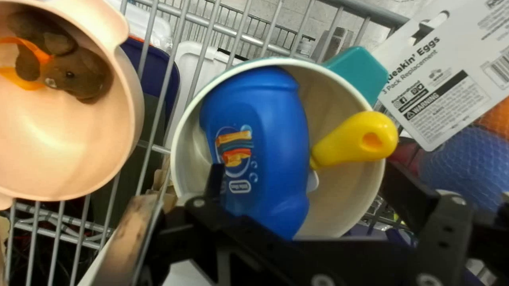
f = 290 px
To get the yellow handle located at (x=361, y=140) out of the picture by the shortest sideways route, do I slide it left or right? right
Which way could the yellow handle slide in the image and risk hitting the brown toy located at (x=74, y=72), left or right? left
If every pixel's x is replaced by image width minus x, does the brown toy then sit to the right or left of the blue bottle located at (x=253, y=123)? right
